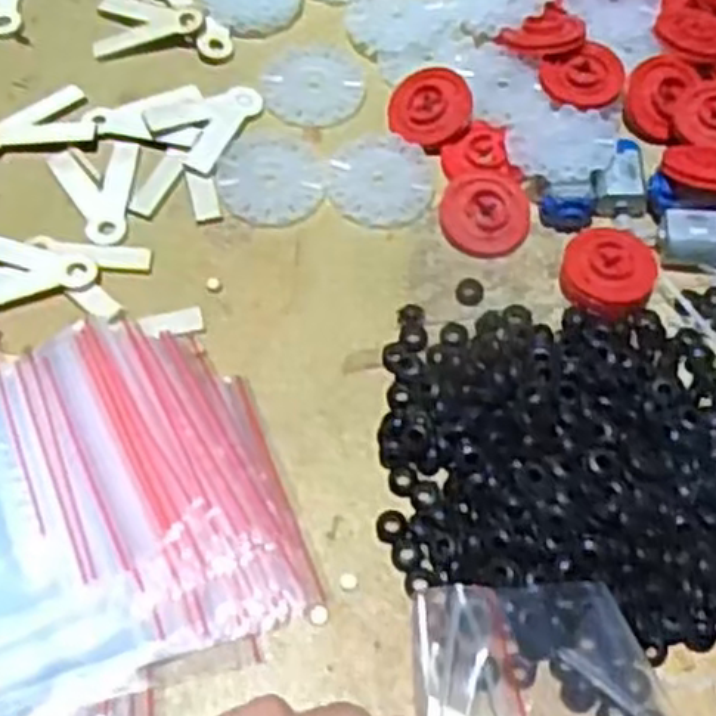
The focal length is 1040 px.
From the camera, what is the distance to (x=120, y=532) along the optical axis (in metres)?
0.304

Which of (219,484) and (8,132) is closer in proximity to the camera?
(219,484)

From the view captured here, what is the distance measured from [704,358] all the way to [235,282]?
163 millimetres

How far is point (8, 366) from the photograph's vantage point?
33.8 centimetres

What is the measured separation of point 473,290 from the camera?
36.2 centimetres

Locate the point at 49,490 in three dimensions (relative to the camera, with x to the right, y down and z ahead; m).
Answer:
(-0.092, 0.039, 0.314)

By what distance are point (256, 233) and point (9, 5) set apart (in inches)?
5.93

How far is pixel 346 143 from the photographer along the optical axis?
39.1 centimetres

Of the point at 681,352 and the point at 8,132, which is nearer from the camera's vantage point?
the point at 681,352

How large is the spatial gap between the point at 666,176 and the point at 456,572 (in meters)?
0.165

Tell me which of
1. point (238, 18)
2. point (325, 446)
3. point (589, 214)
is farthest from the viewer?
point (238, 18)

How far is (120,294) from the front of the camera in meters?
0.357

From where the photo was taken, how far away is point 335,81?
1.328ft

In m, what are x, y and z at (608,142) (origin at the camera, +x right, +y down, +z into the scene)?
(0.093, -0.079, 0.378)

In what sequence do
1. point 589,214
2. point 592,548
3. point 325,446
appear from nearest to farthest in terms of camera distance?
1. point 592,548
2. point 325,446
3. point 589,214

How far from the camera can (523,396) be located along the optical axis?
0.324 m

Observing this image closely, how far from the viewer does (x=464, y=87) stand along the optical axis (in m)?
0.389

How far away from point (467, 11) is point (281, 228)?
0.409 ft

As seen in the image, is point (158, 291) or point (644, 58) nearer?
point (158, 291)

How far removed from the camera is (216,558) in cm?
30.5

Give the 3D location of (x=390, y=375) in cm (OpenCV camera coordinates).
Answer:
(1.1, 0.6, 34.6)

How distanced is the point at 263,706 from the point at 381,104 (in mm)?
229

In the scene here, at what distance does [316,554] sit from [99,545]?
63 millimetres
